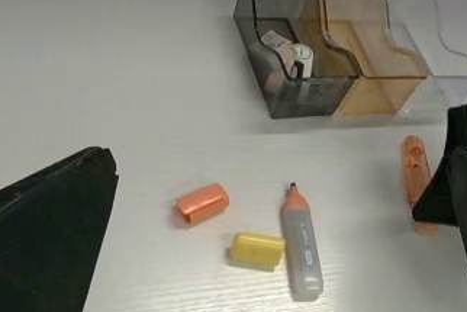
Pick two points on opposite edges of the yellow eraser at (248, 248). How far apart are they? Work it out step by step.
Actual span ≈ 4.1 cm
Edges: (231, 245), (281, 255)
Span in the image = √((281 - 231)² + (255 - 245)²) = 51 px
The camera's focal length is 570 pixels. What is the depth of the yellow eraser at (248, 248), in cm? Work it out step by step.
Distance = focal length × actual span / span in the image = 570 × 4.1 / 51 = 45.8 cm
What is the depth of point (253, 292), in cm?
43.9
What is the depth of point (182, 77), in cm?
56.2
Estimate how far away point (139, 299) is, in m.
0.408
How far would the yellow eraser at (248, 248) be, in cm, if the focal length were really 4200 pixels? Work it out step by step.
Distance = focal length × actual span / span in the image = 4200 × 4.1 / 51 = 337.6 cm
